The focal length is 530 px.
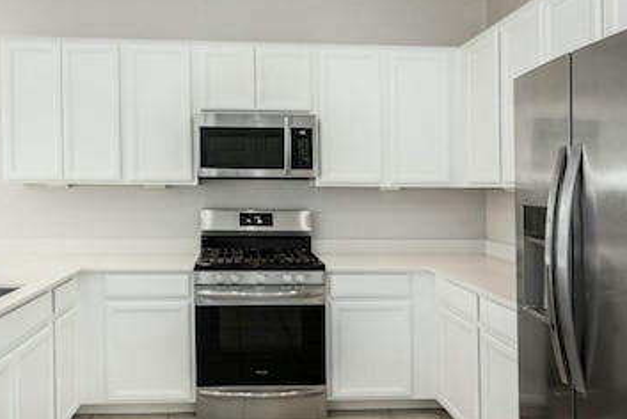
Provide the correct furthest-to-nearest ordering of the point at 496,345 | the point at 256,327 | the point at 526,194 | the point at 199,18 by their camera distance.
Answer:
the point at 199,18
the point at 256,327
the point at 496,345
the point at 526,194

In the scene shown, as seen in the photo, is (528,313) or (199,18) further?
(199,18)

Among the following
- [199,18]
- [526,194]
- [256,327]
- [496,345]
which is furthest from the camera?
[199,18]

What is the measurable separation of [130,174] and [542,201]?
7.66 feet

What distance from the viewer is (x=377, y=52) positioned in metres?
3.31

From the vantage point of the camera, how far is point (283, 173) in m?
3.17

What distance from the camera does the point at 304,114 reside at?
3.19 m

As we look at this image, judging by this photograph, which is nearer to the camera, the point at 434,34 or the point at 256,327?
the point at 256,327

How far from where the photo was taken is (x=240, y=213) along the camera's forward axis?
3.51 metres

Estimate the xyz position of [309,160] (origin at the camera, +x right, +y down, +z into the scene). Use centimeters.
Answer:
(-3, -30, 318)

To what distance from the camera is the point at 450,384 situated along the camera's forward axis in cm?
296

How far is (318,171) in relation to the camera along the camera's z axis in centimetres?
329

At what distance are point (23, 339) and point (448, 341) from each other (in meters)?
2.12

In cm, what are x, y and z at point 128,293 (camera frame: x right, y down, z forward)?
(-106, 48, 293)

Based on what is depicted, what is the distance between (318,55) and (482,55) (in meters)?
0.95

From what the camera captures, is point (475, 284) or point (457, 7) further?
point (457, 7)

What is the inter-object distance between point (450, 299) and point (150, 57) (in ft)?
7.32

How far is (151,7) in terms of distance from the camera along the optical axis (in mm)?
3441

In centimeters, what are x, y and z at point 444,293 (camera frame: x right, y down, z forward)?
(71, 46, 299)

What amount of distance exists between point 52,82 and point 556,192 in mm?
2779

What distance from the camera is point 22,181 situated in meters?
3.08

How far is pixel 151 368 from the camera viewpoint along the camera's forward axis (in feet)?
9.74

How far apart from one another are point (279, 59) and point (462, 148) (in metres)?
1.27
